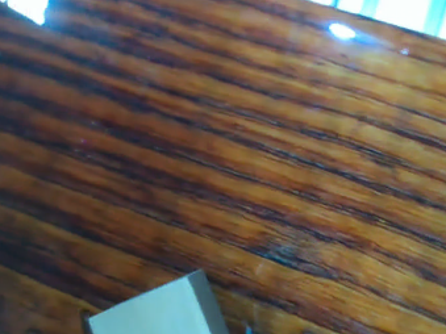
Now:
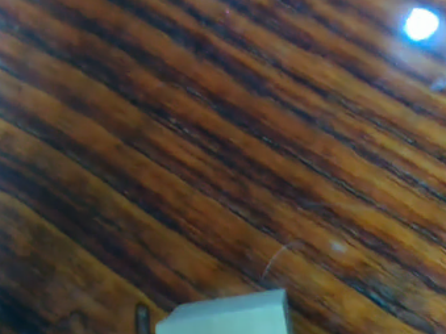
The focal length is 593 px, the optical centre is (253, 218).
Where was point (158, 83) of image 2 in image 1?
[56, 122]
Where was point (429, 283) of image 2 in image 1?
[318, 235]
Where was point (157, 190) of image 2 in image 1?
[75, 211]
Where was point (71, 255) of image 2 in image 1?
[16, 284]
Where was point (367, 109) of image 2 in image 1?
[234, 104]
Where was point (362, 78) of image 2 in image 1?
[223, 79]
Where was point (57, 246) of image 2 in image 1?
[2, 279]
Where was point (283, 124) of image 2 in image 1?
[168, 132]
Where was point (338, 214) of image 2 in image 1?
[230, 197]
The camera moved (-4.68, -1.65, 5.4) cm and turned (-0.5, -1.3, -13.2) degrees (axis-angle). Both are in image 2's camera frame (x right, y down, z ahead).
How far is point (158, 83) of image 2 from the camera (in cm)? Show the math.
Match in image 1: (56, 122)
Lens distortion: small
With the camera's turn undone = (56, 122) rotated by (0.5, 1.3, 13.2) degrees = (98, 77)
Parallax in x = 98 - 158 = -60 px
Pixels from centre = 98 - 253 = -155 px
Depth = (focal length * move right - pixels from centre * move ahead) / parallax = (593 * (-4.68) - (-155) * 5.4) / (-60) = (-2775.24 - (-837)) / (-60) = -1938.24 / (-60) = 32.3 cm
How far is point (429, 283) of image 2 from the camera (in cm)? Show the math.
Match in image 1: (318, 235)
Lens distortion: small
With the camera's turn undone = (318, 235) rotated by (0.5, 1.3, 13.2) degrees = (326, 246)
Parallax in x = 326 - 429 = -103 px
Pixels from centre = 326 - 253 = 73 px
Depth = (focal length * move right - pixels from centre * move ahead) / parallax = (593 * (-4.68) - 73 * 5.4) / (-103) = (-2775.24 - 394.2) / (-103) = -3169.44 / (-103) = 30.8 cm
